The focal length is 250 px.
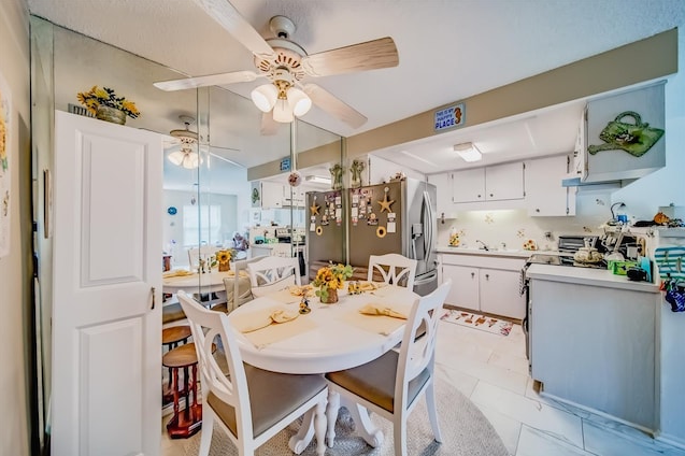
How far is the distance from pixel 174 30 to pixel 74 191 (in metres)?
1.08

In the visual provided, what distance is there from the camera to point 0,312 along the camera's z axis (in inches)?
37.2

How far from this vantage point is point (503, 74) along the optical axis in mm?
1909

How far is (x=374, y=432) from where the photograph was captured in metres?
1.47

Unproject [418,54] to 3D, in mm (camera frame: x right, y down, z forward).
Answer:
(508, -1160, 1670)

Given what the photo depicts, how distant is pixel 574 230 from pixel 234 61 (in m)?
4.38

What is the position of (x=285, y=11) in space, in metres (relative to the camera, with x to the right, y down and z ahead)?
(-0.30, -1.15, 1.32)

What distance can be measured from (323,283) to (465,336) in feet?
7.23

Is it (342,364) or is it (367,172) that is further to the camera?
(367,172)

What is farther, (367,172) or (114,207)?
(367,172)

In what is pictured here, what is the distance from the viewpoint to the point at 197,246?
2.03m

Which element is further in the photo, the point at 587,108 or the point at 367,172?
the point at 367,172

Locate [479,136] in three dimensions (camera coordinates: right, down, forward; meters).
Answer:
(1.45, -0.98, 2.66)

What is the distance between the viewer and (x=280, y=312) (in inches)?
54.3

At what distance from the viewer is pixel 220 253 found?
2.19 meters

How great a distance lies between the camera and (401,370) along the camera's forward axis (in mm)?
1137

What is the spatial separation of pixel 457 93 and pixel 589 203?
261 cm

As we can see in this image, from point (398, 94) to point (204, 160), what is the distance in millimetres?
1753

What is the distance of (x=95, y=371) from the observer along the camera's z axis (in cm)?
120

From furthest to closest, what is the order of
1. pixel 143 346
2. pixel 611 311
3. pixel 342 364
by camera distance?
pixel 611 311
pixel 143 346
pixel 342 364

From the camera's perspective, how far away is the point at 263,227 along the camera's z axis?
2704mm

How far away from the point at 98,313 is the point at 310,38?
188 centimetres

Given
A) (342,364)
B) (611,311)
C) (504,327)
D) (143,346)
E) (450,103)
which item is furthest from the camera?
(504,327)
